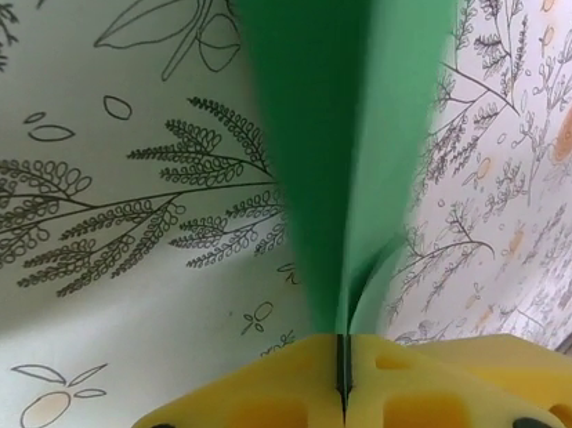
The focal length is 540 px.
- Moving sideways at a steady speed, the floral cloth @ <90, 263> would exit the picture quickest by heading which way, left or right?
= left
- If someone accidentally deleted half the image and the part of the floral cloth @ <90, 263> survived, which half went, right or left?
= right
